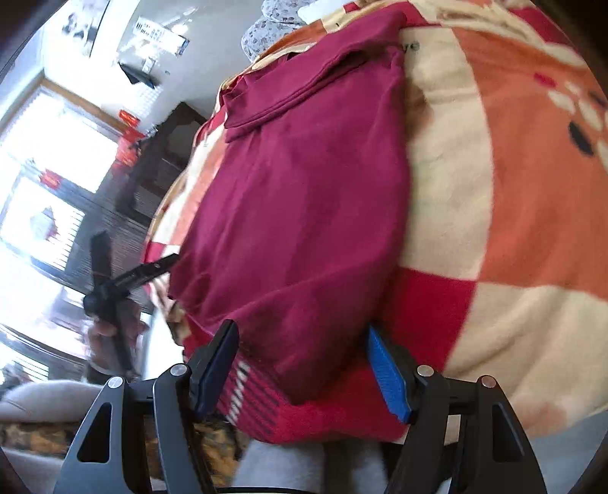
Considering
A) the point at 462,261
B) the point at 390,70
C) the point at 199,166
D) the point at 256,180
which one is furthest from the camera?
the point at 199,166

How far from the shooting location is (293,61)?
317 millimetres

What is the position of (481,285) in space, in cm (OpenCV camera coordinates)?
(9.2, 1.2, 9.2)

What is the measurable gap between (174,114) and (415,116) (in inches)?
80.41

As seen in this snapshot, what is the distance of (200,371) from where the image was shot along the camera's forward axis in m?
0.08

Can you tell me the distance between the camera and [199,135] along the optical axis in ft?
2.13

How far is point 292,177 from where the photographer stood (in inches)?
8.49

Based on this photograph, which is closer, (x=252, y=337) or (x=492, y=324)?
(x=492, y=324)

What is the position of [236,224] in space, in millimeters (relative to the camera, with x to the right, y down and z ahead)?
(-71, -43, 255)

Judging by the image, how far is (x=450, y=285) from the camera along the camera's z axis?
103mm

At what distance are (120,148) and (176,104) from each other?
672 millimetres

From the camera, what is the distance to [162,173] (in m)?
2.12

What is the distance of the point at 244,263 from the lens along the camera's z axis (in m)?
0.20

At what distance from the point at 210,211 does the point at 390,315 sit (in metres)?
0.31

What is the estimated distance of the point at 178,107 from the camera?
4.747 feet

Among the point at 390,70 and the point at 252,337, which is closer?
the point at 252,337

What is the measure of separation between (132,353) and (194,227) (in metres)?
0.23
